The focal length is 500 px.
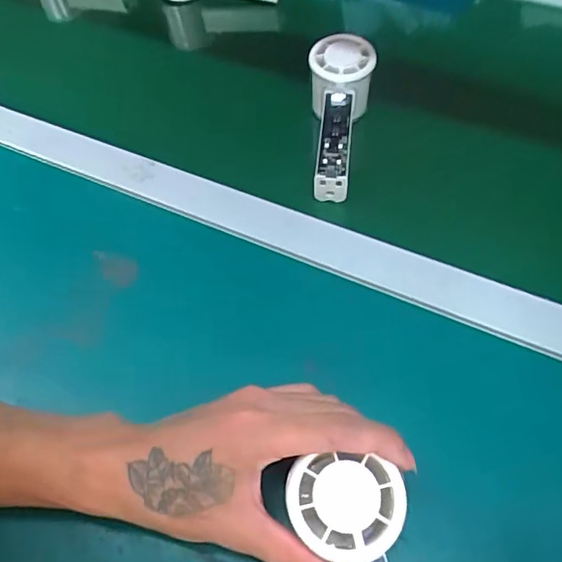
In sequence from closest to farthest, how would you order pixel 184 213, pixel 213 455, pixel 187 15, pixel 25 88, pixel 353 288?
pixel 213 455 → pixel 353 288 → pixel 184 213 → pixel 187 15 → pixel 25 88

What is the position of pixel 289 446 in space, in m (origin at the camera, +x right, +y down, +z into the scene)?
(0.004, 0.078, 0.238)

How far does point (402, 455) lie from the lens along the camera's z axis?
0.809ft

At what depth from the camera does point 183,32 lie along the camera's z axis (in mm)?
654

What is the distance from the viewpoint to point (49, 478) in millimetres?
259

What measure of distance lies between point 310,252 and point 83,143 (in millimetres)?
251

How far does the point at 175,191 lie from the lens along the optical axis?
424mm

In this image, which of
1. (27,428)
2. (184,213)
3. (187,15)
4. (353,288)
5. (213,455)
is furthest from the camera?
(187,15)

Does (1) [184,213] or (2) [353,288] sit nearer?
(2) [353,288]

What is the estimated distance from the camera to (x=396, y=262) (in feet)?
1.265

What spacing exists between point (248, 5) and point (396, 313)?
0.445 metres

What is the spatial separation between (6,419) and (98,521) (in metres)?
0.080

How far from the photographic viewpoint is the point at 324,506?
241 mm

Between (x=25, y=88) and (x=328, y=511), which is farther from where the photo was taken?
(x=25, y=88)

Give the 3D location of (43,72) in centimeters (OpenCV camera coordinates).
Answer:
(-46.8, -41.0, 99.3)

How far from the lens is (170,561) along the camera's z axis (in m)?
0.284

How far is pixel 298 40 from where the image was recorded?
587 mm

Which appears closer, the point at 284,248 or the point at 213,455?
the point at 213,455

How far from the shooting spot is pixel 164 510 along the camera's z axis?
0.247m

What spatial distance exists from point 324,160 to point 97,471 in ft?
0.903

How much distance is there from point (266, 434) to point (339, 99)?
31.0cm

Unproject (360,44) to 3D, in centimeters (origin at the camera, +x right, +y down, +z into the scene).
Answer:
(6.9, -20.6, 44.0)

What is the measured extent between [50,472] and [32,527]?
2.54 inches
